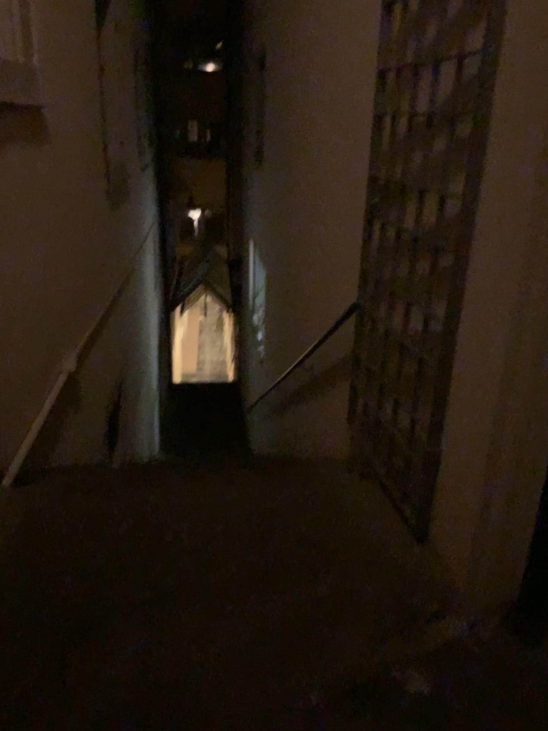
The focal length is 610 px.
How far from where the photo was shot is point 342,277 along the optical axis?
3.77 meters

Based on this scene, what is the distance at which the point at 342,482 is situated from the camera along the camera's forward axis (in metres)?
2.51

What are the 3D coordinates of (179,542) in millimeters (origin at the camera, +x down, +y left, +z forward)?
(642, 323, 2107)

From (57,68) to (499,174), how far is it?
304 centimetres

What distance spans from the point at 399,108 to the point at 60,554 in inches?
77.1

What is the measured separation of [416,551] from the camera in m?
2.09

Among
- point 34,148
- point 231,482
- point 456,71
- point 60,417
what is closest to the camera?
point 456,71

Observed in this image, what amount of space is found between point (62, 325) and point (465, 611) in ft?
9.77

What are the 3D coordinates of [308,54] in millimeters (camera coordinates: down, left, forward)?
(-1993, -233, 3990)

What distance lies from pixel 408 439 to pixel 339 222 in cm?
195

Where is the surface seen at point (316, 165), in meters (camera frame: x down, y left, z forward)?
(-1.25, -0.29, 3.94)

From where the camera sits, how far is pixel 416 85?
2.05 m

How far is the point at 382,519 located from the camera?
2262 millimetres

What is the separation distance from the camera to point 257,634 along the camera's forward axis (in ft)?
5.71

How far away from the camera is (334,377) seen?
394 centimetres

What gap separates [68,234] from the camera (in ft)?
13.1

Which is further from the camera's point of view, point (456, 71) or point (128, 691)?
point (456, 71)

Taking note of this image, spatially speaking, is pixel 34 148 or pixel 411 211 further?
pixel 34 148

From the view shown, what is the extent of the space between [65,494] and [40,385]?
1.15 meters

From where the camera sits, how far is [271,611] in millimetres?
1822

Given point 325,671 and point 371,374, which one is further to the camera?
point 371,374

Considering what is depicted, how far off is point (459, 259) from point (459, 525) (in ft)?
2.56

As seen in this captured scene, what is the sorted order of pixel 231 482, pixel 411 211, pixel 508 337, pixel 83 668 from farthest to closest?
pixel 231 482, pixel 411 211, pixel 83 668, pixel 508 337
